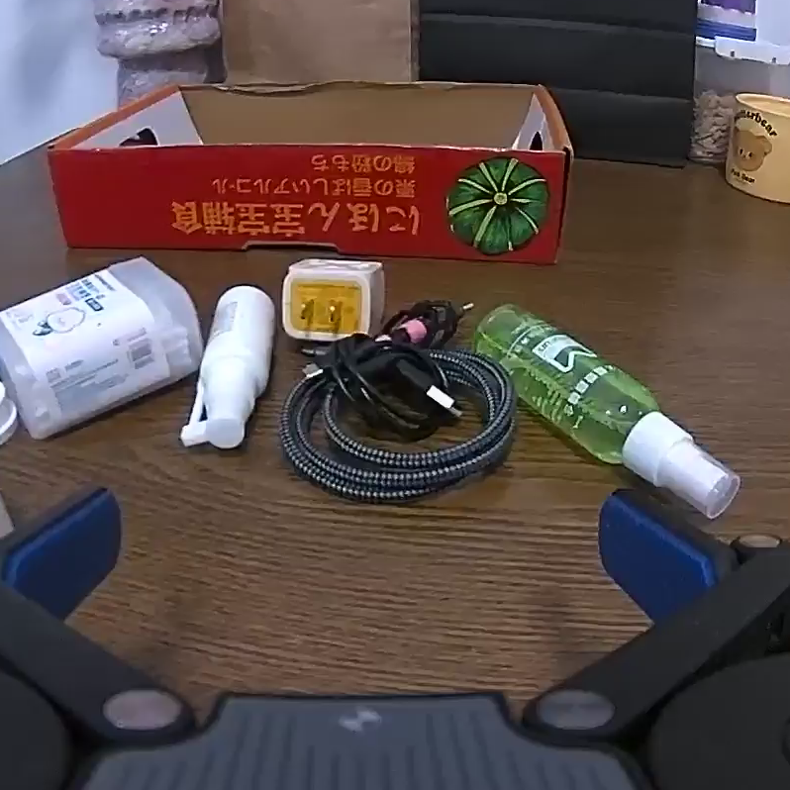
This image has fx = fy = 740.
### In a left-right mirrored copy of the photo, which side of the green spray bottle located at (588, 398) is the white spray bottle located at (237, 362) on, right or left? Return JSON.
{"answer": "right"}

### If the right half of the photo were blacked out, could you still see the white spray bottle located at (237, 362)? Return JSON.
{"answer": "yes"}

### Is the x-value of the green spray bottle located at (588, 398) larger than that of the yellow charger in the image? Return JSON.
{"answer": "yes"}

